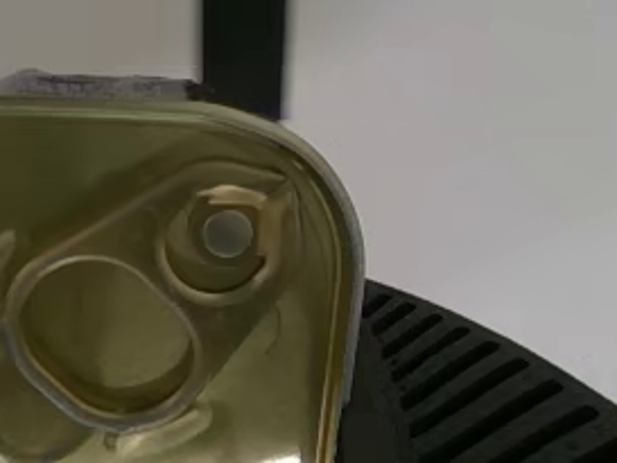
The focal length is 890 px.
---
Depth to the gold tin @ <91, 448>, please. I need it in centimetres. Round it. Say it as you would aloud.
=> Nine centimetres.
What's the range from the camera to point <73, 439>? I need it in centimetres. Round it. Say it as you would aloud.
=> Nine centimetres.
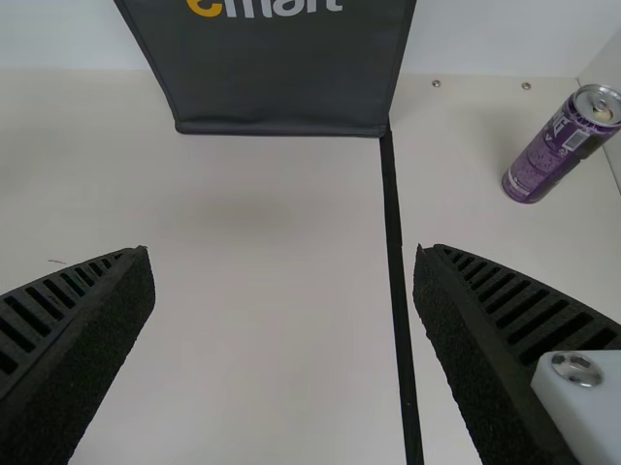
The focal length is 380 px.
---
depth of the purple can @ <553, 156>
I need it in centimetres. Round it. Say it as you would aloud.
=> Forty-one centimetres.
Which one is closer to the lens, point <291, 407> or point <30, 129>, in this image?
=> Point <291, 407>.
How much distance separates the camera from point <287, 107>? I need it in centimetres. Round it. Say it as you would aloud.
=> Forty-nine centimetres.
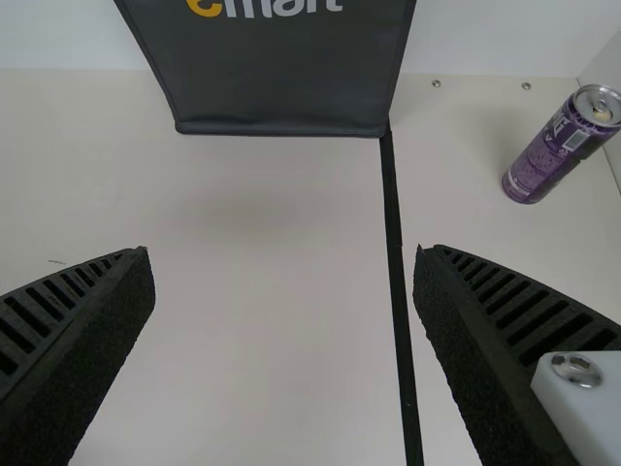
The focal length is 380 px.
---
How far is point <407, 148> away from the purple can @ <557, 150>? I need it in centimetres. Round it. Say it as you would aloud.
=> Eighteen centimetres.
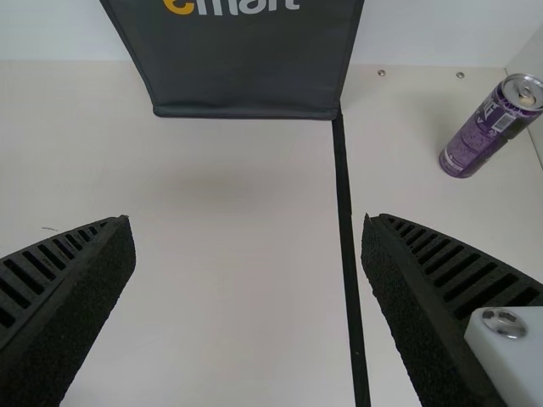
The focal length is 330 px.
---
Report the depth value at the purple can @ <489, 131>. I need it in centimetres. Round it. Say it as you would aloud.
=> Forty centimetres.
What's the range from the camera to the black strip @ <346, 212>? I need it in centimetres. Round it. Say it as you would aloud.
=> Forty-seven centimetres.
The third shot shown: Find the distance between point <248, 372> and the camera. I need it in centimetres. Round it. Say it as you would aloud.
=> Forty-one centimetres.
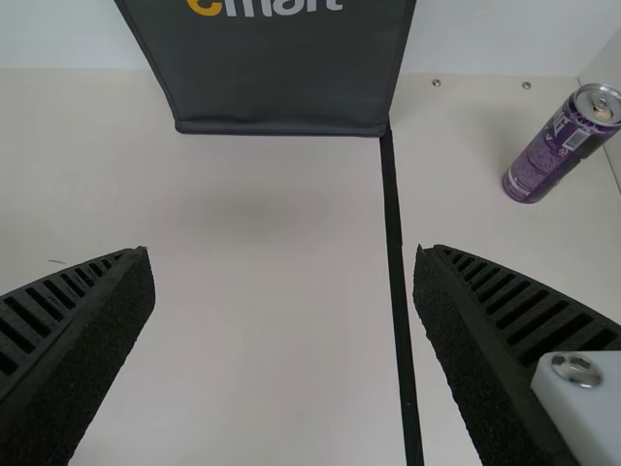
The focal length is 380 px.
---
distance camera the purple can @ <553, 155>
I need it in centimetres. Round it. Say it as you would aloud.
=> Forty-two centimetres.
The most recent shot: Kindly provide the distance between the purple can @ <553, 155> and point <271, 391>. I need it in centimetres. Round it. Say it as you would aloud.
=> Forty centimetres.
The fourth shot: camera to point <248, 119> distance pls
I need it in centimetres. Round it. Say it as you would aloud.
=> Fifty-three centimetres.
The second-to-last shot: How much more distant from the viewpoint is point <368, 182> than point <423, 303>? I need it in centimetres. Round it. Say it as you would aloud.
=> Forty-two centimetres.
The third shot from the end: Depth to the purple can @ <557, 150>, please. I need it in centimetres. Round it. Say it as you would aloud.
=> Forty-one centimetres.
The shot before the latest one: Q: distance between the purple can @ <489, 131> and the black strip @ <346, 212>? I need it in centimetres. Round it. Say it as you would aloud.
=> Twenty centimetres.
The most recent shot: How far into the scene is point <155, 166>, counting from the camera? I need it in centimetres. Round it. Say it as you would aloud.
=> Fifty-one centimetres.
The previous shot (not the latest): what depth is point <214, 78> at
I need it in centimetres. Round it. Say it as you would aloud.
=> Forty-six centimetres.
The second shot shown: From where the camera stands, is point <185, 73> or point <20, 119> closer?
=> Point <185, 73>.
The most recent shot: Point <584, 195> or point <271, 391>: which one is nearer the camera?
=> Point <271, 391>.
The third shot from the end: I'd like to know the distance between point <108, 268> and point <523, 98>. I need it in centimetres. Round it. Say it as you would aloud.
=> Sixty-four centimetres.
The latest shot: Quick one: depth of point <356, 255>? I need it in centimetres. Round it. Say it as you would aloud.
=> Forty-six centimetres.
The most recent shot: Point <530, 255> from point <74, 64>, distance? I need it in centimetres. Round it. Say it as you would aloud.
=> Seventy centimetres.
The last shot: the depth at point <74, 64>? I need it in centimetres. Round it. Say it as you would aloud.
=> Fifty-seven centimetres.
